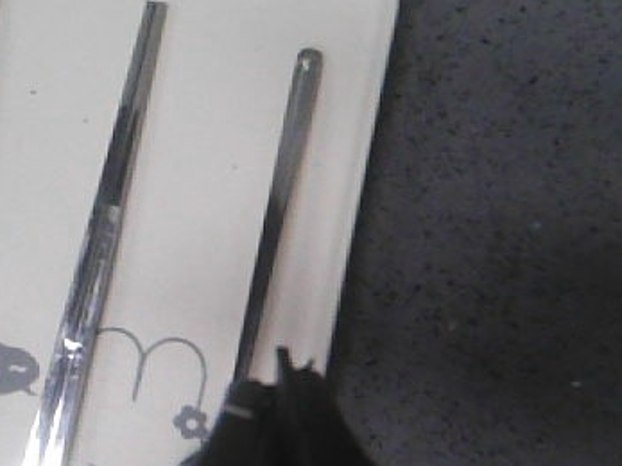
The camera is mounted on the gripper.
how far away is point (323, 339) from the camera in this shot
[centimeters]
I'd say 30.0 centimetres.

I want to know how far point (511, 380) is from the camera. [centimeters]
Close to 30.3 centimetres.

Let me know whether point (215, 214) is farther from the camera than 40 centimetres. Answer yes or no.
No.

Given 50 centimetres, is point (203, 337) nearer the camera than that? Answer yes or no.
Yes.

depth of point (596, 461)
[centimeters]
The camera is 30.1 centimetres from point (596, 461).

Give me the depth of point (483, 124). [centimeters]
The camera is 31.1 centimetres from point (483, 124).

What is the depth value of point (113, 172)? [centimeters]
I'd say 30.4 centimetres.

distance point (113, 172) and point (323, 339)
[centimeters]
~9.2 centimetres

